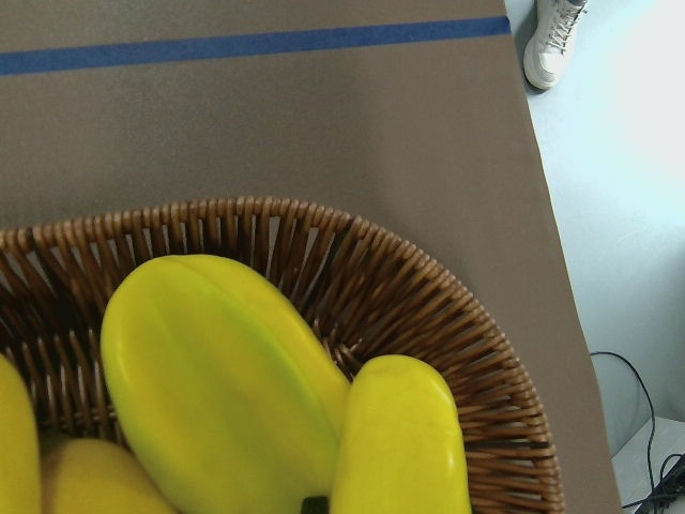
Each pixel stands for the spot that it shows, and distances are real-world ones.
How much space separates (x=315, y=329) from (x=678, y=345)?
49.69 inches

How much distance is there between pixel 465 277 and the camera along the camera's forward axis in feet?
0.761

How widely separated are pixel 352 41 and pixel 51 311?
0.176m

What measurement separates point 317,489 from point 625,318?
119.4 cm

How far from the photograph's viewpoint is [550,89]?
1.184m

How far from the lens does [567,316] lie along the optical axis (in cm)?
24.0

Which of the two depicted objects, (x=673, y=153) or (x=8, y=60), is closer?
(x=8, y=60)

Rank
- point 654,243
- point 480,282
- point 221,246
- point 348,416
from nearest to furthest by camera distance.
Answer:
1. point 348,416
2. point 221,246
3. point 480,282
4. point 654,243

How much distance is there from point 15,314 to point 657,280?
1321mm

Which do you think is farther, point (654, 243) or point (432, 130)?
point (654, 243)

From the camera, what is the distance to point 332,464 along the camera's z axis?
0.500 feet

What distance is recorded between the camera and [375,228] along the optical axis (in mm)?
190

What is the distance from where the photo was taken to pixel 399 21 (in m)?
0.244

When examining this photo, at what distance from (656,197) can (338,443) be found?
1320 mm

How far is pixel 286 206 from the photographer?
0.613 feet

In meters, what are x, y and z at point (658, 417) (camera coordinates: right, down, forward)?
(0.724, 0.371, 1.125)

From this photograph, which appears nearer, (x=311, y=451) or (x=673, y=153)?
(x=311, y=451)

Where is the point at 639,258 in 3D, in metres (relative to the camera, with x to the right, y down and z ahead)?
(0.706, 0.008, 1.172)

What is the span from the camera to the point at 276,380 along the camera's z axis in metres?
0.155

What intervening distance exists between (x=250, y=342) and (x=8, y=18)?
0.586 feet

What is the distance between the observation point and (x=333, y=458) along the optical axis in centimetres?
15.3

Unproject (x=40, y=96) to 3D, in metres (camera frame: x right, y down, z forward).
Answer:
(-0.127, -0.066, 0.206)

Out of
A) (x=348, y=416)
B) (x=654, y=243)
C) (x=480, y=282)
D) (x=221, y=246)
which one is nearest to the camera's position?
(x=348, y=416)
